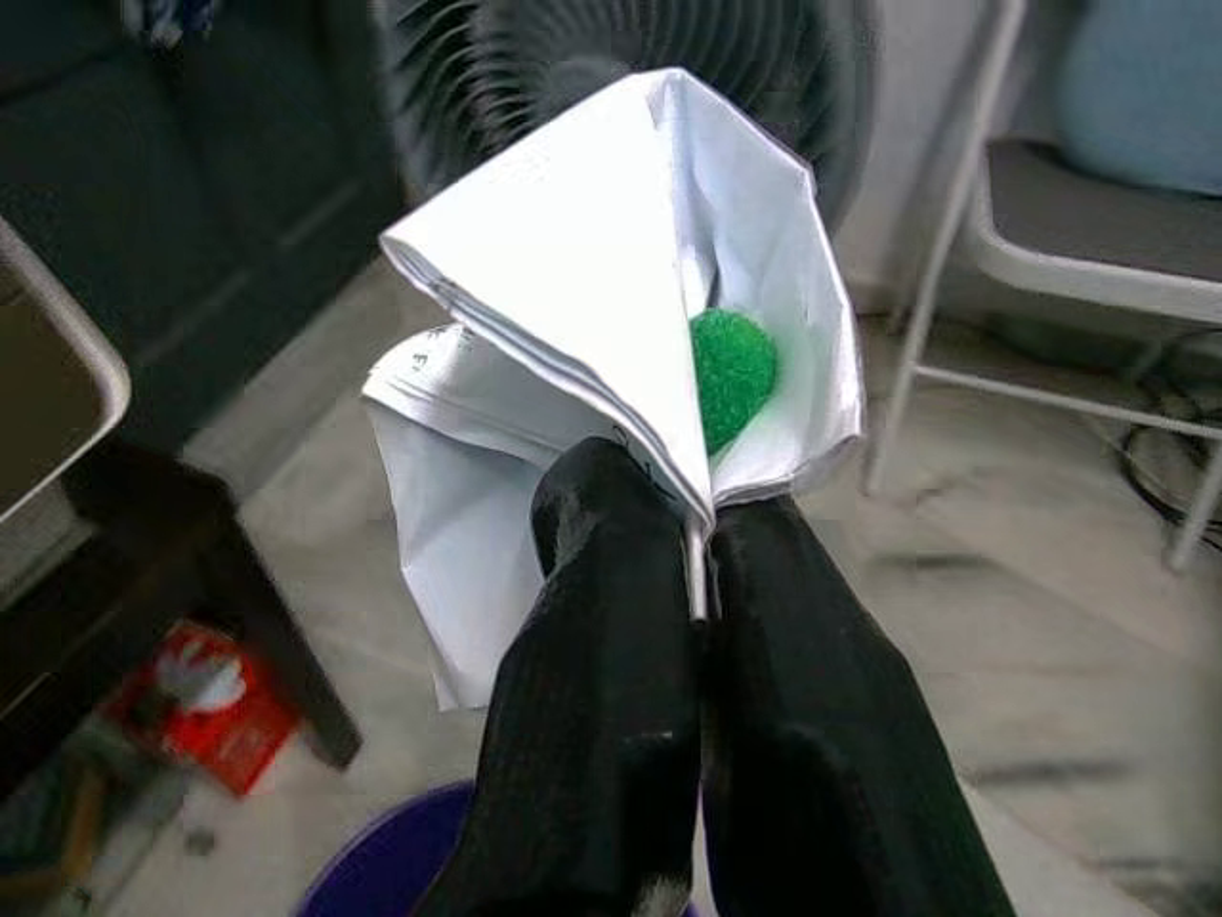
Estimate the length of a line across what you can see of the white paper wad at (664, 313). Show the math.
Real span ≈ 7.5 cm
Opposite edges: (392, 495), (816, 212)
Apparent span = √((816 - 392)² + (495 - 212)²) = 510 px
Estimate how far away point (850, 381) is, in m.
0.090
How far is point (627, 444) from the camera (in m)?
0.087
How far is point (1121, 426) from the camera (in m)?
1.139
